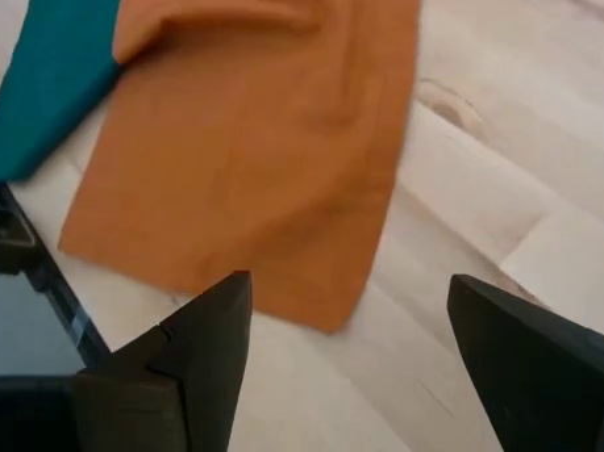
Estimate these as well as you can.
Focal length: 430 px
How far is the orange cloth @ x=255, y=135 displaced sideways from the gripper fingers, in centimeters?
To be in line with the orange cloth @ x=255, y=135, the fingertips should slide 4.2 centimeters left.
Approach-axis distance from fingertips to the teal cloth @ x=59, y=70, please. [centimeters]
The forward offset of the teal cloth @ x=59, y=70 from the gripper's fingertips along the gripper's axis is 27.9 centimeters.
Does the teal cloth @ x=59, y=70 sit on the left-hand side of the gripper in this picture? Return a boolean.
True
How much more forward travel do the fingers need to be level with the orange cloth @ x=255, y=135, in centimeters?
In the gripper's forward direction, the gap from the tips to the orange cloth @ x=255, y=135 measures 17.7 centimeters.
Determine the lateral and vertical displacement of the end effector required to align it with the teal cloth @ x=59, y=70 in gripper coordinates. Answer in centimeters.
The in-plane displacement from the gripper axis to the teal cloth @ x=59, y=70 amounts to 21.6 centimeters left and 4.8 centimeters up.
